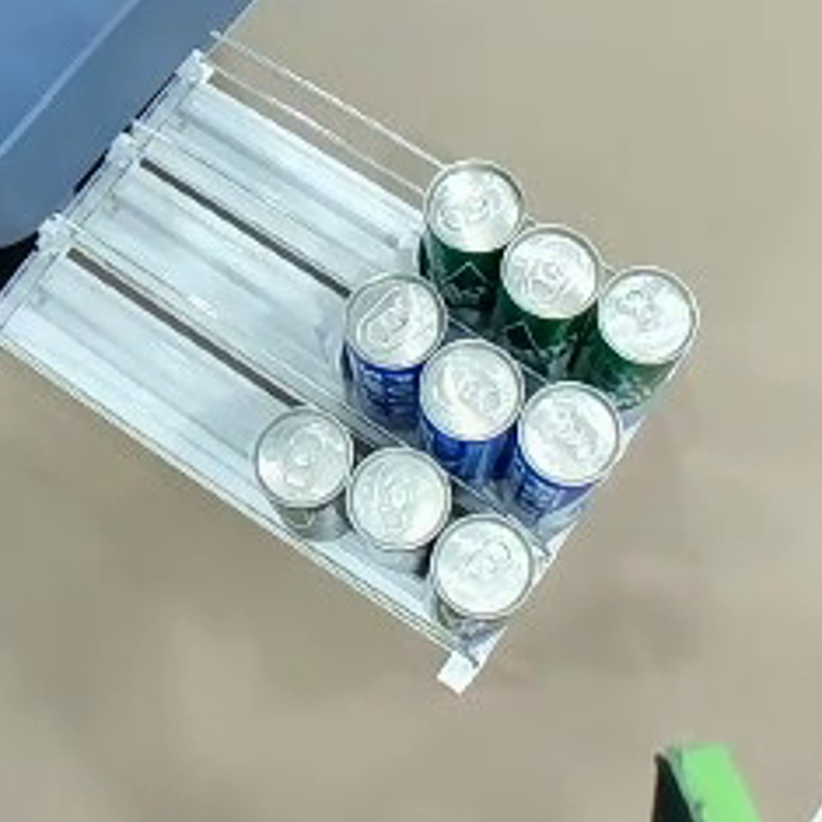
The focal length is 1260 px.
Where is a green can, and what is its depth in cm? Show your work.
Location: (550, 271)
Edge pixels: (502, 289), (593, 311)
Span in pixels = sqrt((593 - 502)^2 + (311 - 289)^2) = 94 px
True span: about 4.7 cm
Depth = focal length * true span / span in pixels = 1260 * 4.7 / 94 = 63.0 cm
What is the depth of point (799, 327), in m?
0.75
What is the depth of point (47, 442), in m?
0.77
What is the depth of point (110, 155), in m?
0.80
